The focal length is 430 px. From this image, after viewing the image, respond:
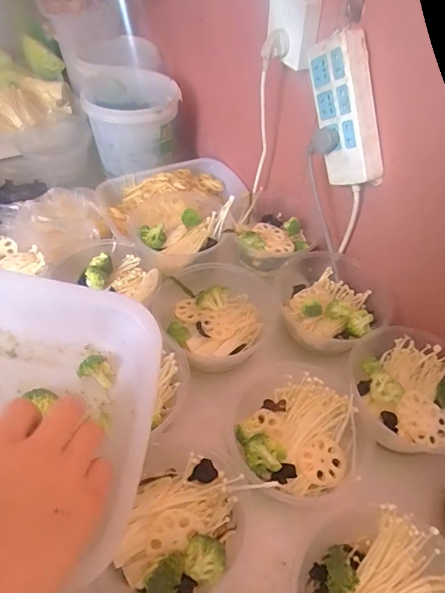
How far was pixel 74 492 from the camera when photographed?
0.884 ft

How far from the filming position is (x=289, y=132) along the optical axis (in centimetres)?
75.8

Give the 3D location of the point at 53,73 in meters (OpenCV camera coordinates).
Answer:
(-0.499, -0.656, 1.267)

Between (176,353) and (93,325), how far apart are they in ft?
0.576

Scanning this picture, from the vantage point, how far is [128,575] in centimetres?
41.5

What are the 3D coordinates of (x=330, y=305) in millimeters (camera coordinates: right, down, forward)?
(154, 13, 612)

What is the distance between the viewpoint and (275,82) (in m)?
0.690

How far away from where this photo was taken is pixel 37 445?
27.4cm

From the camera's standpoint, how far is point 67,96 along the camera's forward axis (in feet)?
3.735

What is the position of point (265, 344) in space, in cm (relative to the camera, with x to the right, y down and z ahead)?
(6.4, 7.2, 64.5)

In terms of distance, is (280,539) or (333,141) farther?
(333,141)

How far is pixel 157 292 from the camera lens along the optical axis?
0.607m

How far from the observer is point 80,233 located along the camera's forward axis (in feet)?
2.592

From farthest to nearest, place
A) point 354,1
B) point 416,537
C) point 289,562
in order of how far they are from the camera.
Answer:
point 354,1, point 289,562, point 416,537

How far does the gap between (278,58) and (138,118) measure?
38.0 cm

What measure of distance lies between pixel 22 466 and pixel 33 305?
0.148 m

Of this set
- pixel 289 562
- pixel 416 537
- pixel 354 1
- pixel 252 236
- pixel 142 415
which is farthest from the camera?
pixel 252 236

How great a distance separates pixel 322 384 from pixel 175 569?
0.254 meters

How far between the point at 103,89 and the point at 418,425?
96.5 cm

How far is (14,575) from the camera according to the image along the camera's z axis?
8.78 inches

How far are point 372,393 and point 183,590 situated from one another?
0.299 metres

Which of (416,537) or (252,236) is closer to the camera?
(416,537)

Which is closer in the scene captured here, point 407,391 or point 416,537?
point 416,537
